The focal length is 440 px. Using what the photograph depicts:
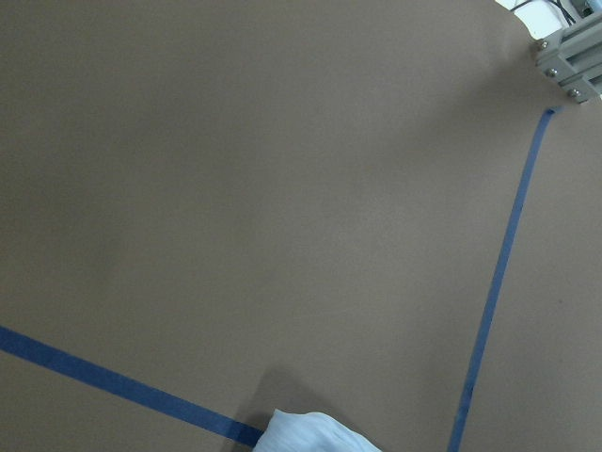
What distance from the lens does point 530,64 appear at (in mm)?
397

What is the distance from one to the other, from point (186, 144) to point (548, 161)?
31.8 cm

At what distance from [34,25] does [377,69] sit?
0.726 ft

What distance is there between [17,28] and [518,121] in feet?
1.224

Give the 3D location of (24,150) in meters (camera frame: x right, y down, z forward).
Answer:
(-0.143, -0.040, 0.225)

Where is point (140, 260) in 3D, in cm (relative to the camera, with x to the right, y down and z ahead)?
(-8.9, 1.8, 24.1)

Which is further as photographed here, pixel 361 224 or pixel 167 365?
pixel 361 224

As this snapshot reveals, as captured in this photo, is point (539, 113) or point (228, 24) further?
point (539, 113)

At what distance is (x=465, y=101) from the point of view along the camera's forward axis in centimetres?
35.9

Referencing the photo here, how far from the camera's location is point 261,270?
26.9 centimetres

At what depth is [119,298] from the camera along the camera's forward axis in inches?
9.22

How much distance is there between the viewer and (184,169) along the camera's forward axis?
258 millimetres

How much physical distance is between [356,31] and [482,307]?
0.750 ft

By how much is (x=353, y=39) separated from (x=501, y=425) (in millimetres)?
308

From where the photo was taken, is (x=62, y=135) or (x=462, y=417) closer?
(x=62, y=135)

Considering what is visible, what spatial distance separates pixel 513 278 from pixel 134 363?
0.288 meters

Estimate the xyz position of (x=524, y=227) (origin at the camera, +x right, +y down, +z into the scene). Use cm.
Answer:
(18.7, -0.1, 36.7)

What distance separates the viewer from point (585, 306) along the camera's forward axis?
38.5cm

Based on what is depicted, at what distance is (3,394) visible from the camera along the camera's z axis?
0.678ft

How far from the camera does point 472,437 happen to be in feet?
1.035

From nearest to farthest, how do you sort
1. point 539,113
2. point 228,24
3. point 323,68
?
point 228,24 < point 323,68 < point 539,113

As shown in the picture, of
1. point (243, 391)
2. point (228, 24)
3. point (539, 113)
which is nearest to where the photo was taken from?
point (243, 391)

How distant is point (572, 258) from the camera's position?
386mm
